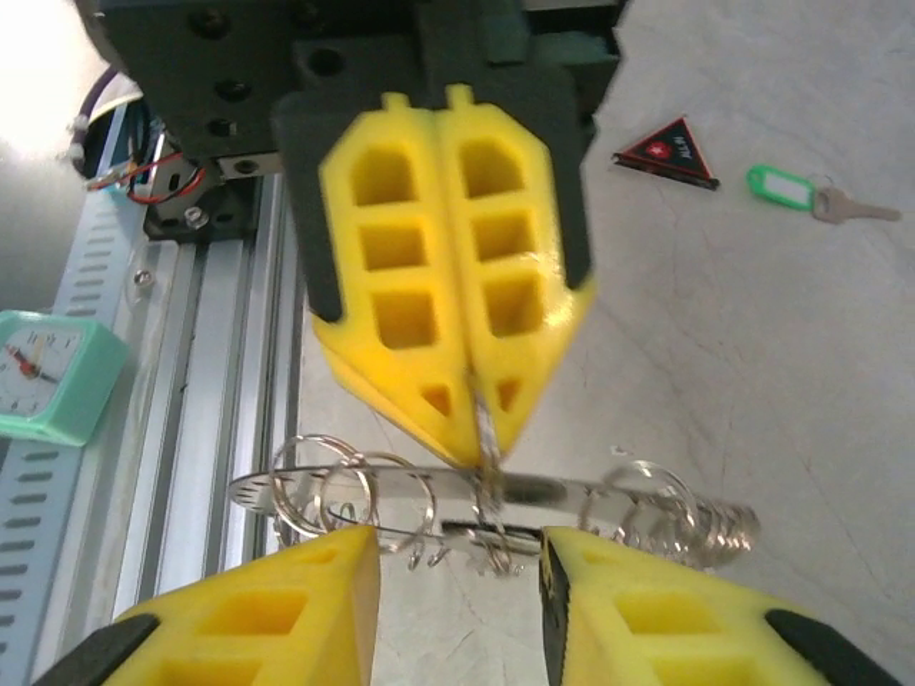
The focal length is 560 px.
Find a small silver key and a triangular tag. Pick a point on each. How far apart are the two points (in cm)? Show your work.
Small silver key: pixel (834, 206), depth ≈ 35.1 cm
Triangular tag: pixel (668, 153), depth ≈ 36.9 cm
Offset across the image ≈ 10.6 cm
Depth offset = 36.9 − 35.1 = 1.8 cm
Distance = √(offset across the image² + depth offset²) = √(10.6² + 1.8²) = 10.8 cm
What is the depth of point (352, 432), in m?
0.290
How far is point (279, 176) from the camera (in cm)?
37.9
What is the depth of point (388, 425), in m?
0.291
